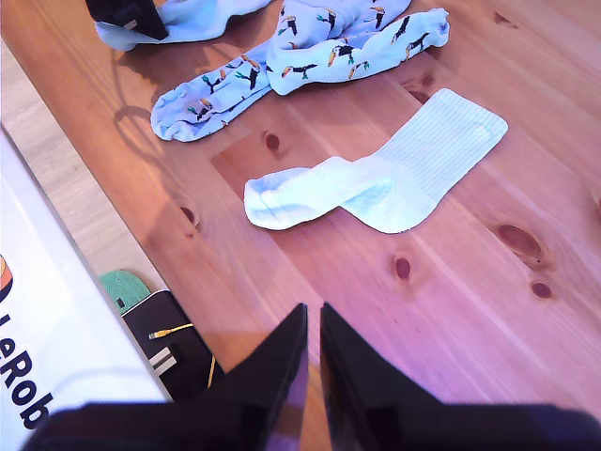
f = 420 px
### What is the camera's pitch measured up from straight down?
24°

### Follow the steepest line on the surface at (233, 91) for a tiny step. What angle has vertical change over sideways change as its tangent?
13°

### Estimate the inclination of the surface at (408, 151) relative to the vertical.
82°

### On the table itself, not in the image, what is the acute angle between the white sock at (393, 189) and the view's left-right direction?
29°

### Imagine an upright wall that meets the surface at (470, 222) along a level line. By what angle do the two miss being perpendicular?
0°

